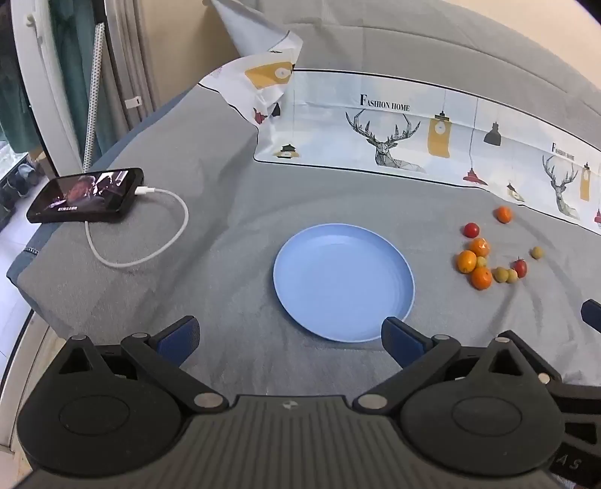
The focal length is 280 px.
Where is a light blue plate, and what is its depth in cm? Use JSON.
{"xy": [341, 279], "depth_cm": 39.4}
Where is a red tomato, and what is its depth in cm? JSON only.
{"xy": [470, 230], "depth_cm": 45.7}
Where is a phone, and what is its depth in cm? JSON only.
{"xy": [97, 196], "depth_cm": 24.7}
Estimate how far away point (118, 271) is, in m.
0.227
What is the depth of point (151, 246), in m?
0.265
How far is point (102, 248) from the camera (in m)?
0.228
